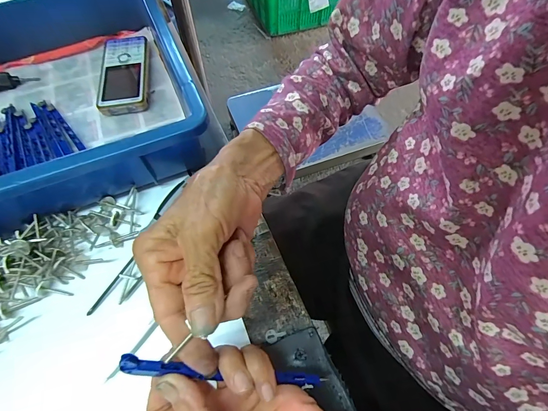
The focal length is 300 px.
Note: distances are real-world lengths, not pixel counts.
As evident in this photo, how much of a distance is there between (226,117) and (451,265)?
47.66 inches

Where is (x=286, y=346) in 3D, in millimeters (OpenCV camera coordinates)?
(10, 111, 236)

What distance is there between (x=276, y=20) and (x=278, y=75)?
33.1cm

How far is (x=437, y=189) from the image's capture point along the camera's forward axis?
21.7 centimetres

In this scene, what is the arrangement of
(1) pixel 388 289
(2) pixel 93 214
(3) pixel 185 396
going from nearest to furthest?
(3) pixel 185 396 < (1) pixel 388 289 < (2) pixel 93 214

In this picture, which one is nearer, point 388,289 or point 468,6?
point 468,6

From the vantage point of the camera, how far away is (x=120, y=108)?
1.158 feet

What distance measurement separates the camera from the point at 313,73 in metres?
0.289

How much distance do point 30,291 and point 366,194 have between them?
311 mm

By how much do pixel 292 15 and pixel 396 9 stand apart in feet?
5.131

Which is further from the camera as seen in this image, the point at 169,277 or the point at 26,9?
the point at 26,9

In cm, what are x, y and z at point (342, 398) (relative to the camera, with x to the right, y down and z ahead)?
(5.0, 13.9, 21.7)

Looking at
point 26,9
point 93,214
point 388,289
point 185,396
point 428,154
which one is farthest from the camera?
point 26,9

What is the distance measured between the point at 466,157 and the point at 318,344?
16.9cm

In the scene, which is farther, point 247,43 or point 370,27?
point 247,43

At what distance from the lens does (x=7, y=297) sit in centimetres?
25.9

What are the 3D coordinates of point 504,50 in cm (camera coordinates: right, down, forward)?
(11.3, -7.6, 14.8)

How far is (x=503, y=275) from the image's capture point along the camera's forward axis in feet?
0.541

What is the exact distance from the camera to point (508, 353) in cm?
18.4

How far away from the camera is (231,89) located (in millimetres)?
1395

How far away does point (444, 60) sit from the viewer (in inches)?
7.22

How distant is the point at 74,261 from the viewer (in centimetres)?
27.6

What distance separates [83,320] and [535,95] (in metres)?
0.355
